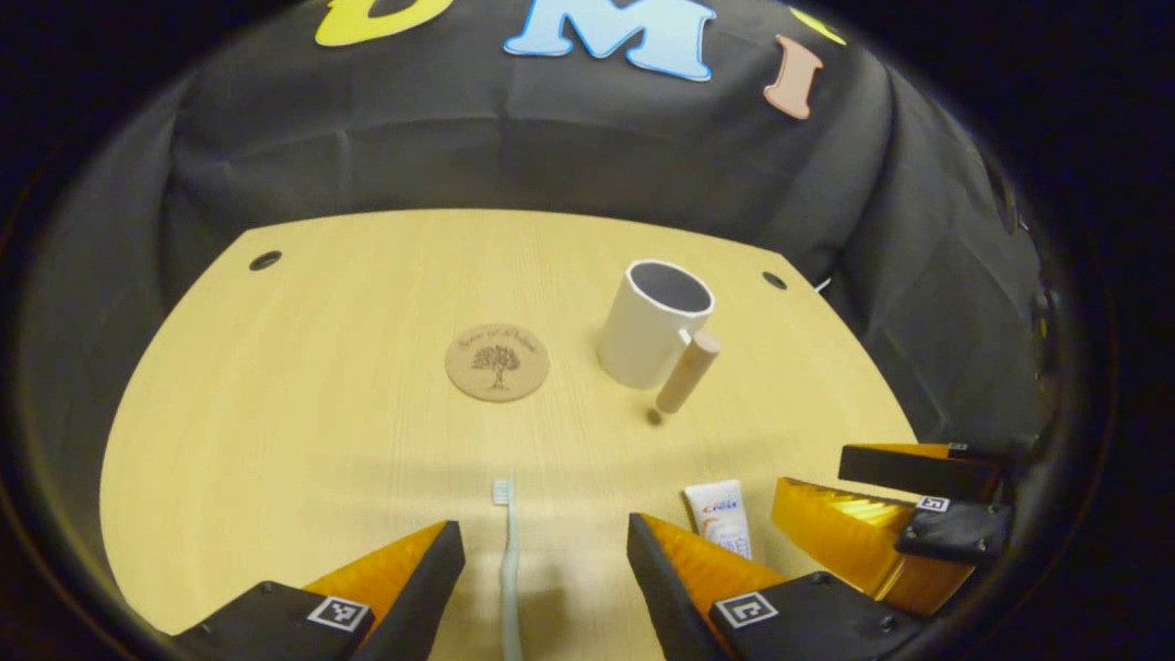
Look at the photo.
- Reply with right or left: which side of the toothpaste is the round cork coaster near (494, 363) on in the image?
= left
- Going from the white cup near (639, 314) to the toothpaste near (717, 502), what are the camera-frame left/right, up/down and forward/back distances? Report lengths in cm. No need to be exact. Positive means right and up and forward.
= 6, -17, -3
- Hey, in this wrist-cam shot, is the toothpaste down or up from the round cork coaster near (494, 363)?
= down
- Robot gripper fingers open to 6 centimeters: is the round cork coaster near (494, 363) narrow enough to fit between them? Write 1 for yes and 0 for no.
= 0
